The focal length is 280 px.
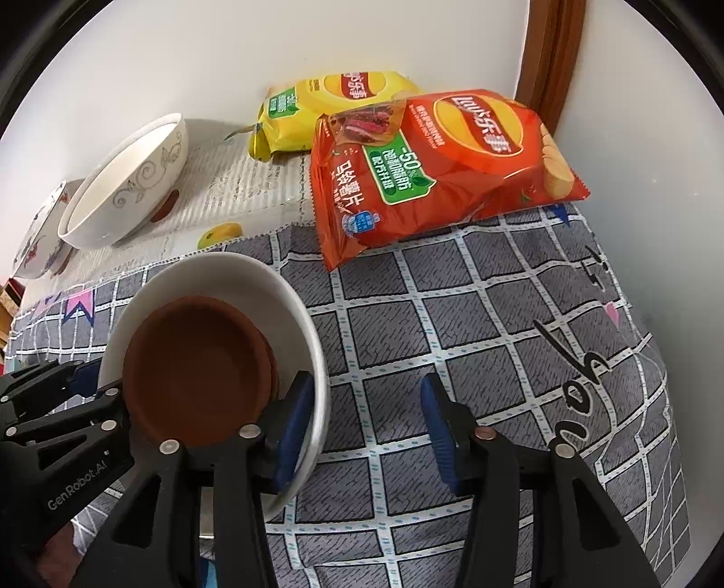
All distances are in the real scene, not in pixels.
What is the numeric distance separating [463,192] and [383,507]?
0.537 feet

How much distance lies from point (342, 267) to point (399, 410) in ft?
0.291

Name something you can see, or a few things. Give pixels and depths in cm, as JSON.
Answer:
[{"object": "counter", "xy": [497, 326], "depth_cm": 14.6}, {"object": "red chip bag", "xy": [434, 167], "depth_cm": 13.8}, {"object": "brown dish", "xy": [198, 375], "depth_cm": 10.7}, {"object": "white bowl", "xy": [289, 298], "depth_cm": 10.0}]

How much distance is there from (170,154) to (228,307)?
204 mm

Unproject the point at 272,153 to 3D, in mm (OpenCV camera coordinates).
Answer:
(-88, -142, 216)

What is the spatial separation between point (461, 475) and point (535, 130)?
20.7 centimetres

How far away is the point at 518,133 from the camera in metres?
0.138

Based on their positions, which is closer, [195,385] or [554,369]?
[195,385]

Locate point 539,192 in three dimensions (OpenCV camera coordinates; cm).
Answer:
(11.5, -7.8, 14.9)

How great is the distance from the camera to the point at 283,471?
0.216 ft

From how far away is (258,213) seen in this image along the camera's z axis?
0.195m

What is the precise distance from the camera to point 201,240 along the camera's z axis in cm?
18.2

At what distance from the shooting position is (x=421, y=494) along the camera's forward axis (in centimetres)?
10.1

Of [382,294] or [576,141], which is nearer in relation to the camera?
[382,294]

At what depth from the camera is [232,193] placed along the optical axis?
8.53 inches

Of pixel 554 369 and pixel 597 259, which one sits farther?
pixel 597 259

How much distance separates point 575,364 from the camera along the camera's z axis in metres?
0.124

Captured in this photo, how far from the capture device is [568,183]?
148 mm
